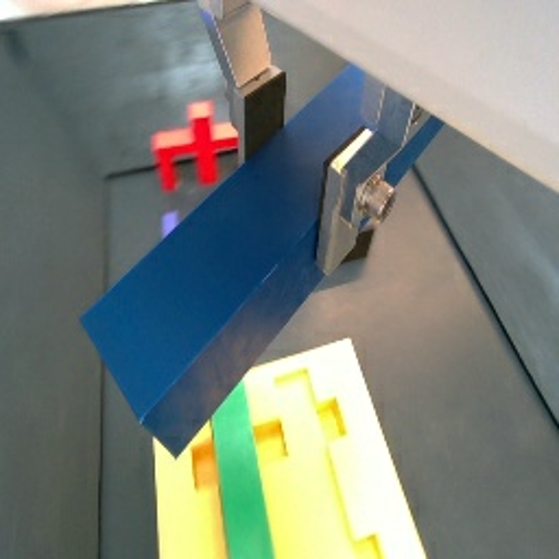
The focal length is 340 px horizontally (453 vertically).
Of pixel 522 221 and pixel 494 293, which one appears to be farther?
pixel 522 221

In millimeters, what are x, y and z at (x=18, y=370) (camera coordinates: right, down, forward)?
(-265, 69, 353)

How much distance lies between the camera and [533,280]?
0.476 metres

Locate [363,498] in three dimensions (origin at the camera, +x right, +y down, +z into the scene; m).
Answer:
(0.087, 0.157, 0.328)

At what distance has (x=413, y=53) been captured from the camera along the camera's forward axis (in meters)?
0.060

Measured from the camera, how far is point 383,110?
4.55 inches

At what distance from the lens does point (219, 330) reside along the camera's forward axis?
123 millimetres

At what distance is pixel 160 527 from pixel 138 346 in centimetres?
25.3

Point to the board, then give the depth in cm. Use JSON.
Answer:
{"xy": [376, 492], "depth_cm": 33.1}

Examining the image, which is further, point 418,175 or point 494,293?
point 418,175

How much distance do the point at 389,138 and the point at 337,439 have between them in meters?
0.285

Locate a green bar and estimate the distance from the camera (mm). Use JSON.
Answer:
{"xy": [254, 492], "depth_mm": 303}

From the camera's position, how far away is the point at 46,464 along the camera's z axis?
338 mm

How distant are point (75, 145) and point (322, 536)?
57.0 centimetres

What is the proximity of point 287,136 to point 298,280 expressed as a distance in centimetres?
5.4

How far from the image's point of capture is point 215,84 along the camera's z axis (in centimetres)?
60.4

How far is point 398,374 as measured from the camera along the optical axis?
44.5 centimetres

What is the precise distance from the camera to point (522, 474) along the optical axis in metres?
0.391

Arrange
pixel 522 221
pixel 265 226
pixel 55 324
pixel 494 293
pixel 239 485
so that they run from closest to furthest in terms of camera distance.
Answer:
pixel 265 226 → pixel 239 485 → pixel 55 324 → pixel 494 293 → pixel 522 221
